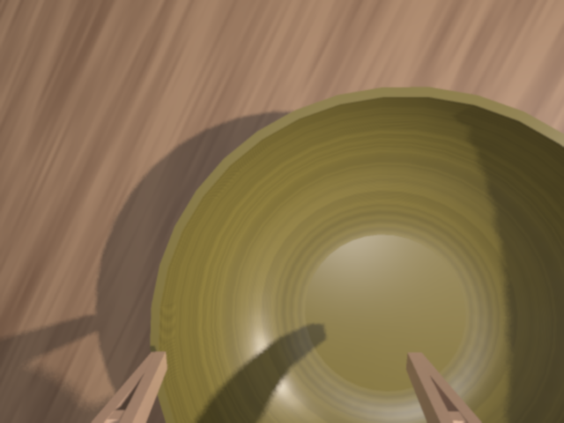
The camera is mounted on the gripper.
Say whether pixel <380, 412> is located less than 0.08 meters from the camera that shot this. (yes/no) no
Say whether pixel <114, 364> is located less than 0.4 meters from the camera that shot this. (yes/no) yes
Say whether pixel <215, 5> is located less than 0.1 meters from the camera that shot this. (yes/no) no
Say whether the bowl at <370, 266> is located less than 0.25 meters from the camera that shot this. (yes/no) yes
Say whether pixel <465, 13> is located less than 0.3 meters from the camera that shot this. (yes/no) yes
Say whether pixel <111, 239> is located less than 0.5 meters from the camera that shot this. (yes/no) yes
